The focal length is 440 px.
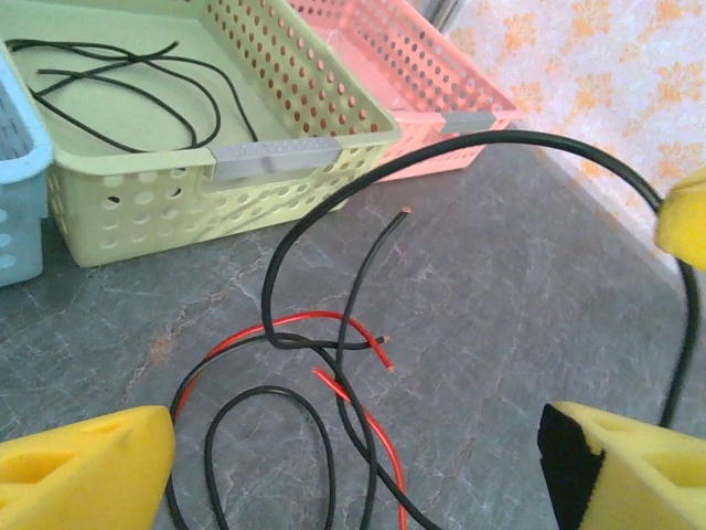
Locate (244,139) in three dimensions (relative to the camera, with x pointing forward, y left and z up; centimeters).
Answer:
(34.9, 8.3, 10.2)

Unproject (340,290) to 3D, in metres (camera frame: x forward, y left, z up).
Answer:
(0.299, 0.005, -0.017)

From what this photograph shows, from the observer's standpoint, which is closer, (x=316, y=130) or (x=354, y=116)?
(x=354, y=116)

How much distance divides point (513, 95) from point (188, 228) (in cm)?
59.4

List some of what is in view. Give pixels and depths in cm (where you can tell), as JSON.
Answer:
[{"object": "red cable", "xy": [319, 315]}, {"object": "pink basket", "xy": [441, 99], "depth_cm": 49.4}]

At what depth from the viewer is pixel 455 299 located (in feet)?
1.129

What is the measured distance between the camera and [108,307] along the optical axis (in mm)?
224

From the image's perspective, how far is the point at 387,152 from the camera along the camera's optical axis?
1.130 feet

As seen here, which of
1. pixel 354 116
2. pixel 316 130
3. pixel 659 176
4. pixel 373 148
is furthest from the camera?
pixel 659 176

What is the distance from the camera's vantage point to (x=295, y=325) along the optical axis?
0.874 ft

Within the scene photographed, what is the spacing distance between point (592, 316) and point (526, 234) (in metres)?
0.104

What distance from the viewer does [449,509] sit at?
0.771 feet

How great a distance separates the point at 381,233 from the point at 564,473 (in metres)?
0.282

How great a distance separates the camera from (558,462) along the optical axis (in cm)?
8.5

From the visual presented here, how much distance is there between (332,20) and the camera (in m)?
0.558

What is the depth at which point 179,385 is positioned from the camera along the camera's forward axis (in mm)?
215

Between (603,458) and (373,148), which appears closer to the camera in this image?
(603,458)

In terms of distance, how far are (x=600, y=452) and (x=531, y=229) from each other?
43.5cm
